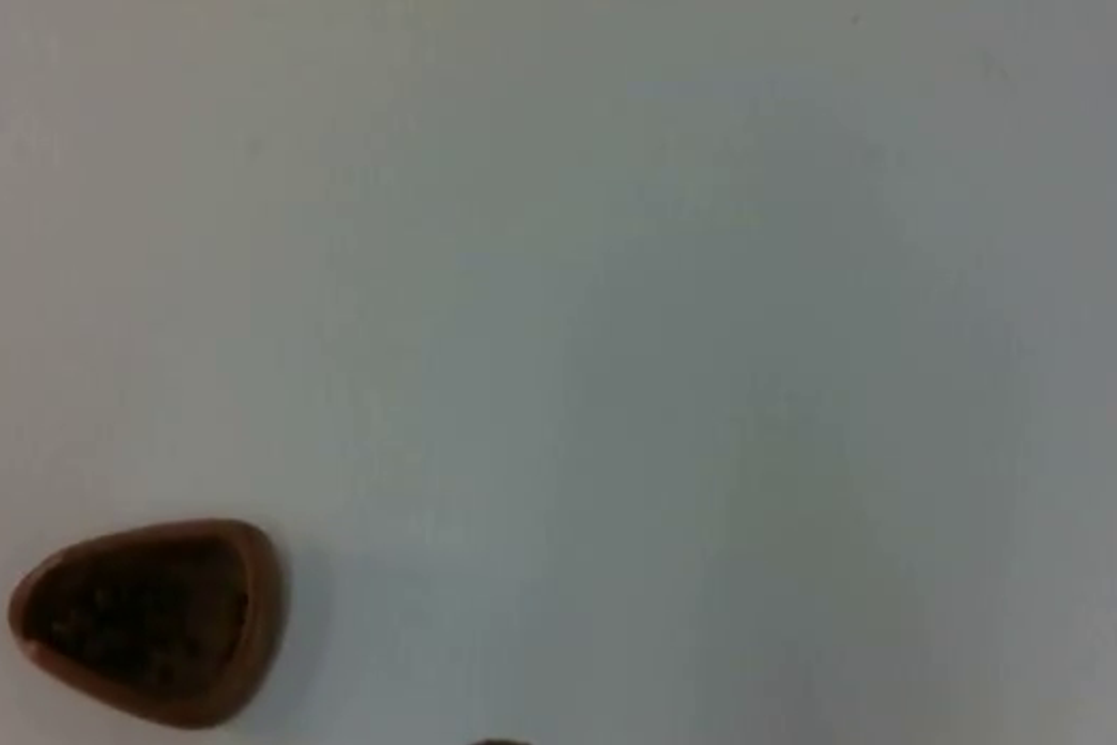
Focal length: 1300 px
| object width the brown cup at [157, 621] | 9 cm. |
